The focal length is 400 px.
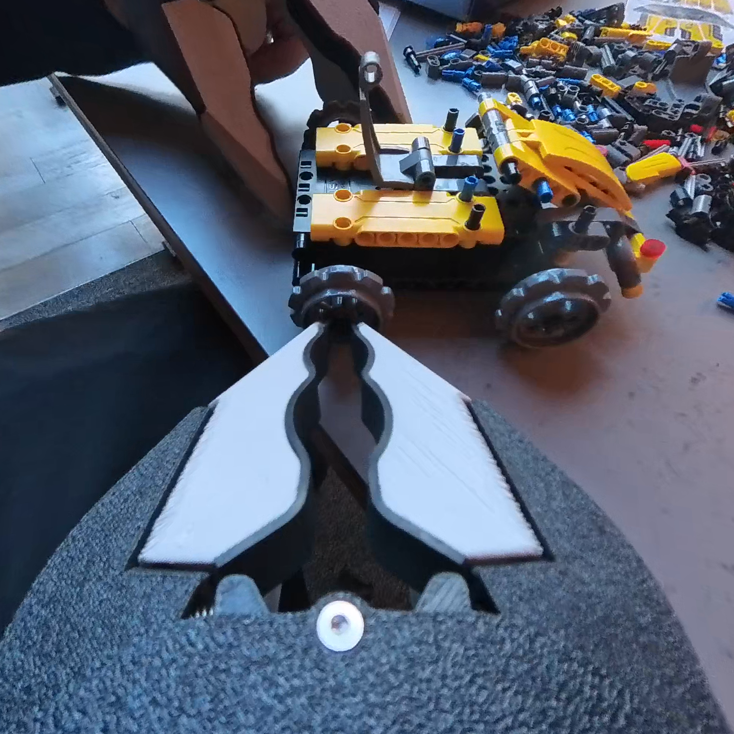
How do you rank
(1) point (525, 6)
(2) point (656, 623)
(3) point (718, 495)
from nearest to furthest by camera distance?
1. (2) point (656, 623)
2. (3) point (718, 495)
3. (1) point (525, 6)

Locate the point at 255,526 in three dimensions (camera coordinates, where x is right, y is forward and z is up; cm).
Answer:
(-1.9, 6.7, -2.7)

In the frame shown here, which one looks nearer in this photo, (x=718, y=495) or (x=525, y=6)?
(x=718, y=495)

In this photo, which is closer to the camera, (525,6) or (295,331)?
(295,331)

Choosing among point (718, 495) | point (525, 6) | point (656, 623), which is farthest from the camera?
point (525, 6)

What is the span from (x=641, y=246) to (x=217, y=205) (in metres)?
0.200

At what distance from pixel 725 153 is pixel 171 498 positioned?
35.2 centimetres

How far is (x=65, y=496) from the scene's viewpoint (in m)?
0.199

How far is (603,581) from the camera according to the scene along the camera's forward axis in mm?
63

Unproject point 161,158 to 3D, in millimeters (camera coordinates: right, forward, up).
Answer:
(-120, 227, 121)

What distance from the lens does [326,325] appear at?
0.137 meters

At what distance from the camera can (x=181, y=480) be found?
2.92 inches

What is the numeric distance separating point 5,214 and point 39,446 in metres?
1.372

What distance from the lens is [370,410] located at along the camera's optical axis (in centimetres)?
10.8

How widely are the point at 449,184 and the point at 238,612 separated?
0.165 m

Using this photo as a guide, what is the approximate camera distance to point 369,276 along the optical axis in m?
0.141

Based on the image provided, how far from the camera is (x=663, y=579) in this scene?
13.2cm

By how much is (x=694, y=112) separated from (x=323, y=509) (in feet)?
2.411

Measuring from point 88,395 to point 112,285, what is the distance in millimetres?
958

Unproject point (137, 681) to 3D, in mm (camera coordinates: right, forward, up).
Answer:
(-27, 45, -36)

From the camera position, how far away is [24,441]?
0.210m

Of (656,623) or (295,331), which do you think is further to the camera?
(295,331)

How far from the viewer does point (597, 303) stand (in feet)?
0.502
